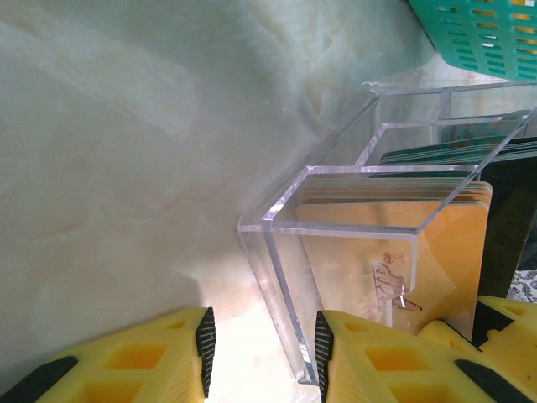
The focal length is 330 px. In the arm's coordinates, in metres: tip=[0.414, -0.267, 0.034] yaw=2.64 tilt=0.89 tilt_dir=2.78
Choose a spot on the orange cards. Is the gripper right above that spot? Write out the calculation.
Orange cards: at (453, 252)
Spot straight below the gripper: (224, 301)
Error right in the image ~ 0.047 m
Error up in the image ~ 0.017 m
Image right, in the arm's axes = (cos(yaw), sin(yaw)) = (cos(2.64), sin(2.64)) = (-0.877, 0.481)
Image up, in the arm's axes = (-sin(yaw), cos(yaw)) = (-0.481, -0.877)
Move = error right * image right + error up * image up = 0.047 * (-0.877, 0.481) + 0.017 * (-0.481, -0.877) = (-0.049, 0.008) m
Goal = tip + move = (0.414, -0.267) + (-0.049, 0.008) = (0.365, -0.259) m
Distance to move = sqrt((-0.049)**2 + 0.008**2) = 0.050 m
Lined up (within 0.02 m)? 0.050 >= 0.02, so no
